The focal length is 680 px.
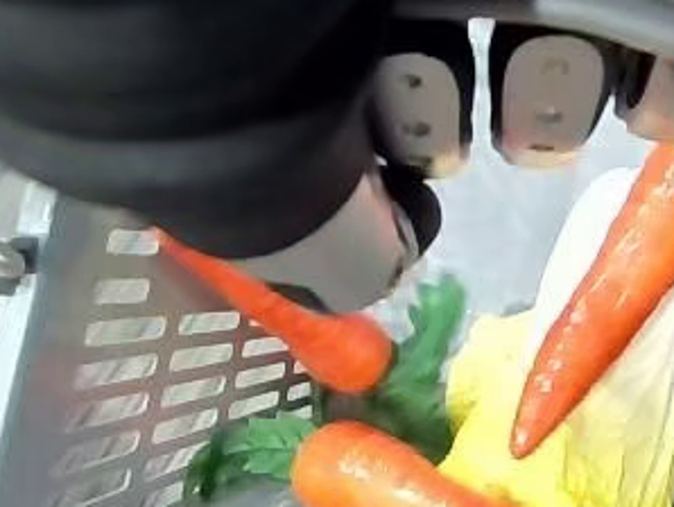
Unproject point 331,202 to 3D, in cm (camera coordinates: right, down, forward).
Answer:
(-0.1, -0.6, 8.3)

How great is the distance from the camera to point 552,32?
7.8 centimetres

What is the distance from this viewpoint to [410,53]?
8.3 cm

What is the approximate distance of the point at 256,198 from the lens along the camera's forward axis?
7.4 centimetres

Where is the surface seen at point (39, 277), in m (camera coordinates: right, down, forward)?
(-0.091, 0.007, 0.229)

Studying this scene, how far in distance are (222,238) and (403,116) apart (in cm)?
3.1

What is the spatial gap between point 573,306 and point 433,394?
9.7cm

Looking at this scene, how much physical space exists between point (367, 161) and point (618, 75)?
3.6 cm

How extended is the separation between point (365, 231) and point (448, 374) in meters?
0.267

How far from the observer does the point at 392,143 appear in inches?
3.93

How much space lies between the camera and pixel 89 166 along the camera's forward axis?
70 mm

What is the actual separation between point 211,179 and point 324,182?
0.045 ft

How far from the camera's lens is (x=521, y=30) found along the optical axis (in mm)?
81

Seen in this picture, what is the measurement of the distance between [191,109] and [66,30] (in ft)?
0.039

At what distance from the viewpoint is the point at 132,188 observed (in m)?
0.071

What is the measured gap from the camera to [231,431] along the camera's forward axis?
1.078ft

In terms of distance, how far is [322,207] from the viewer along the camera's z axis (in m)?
0.083

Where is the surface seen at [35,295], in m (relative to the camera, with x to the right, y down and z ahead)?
(-0.093, 0.012, 0.229)
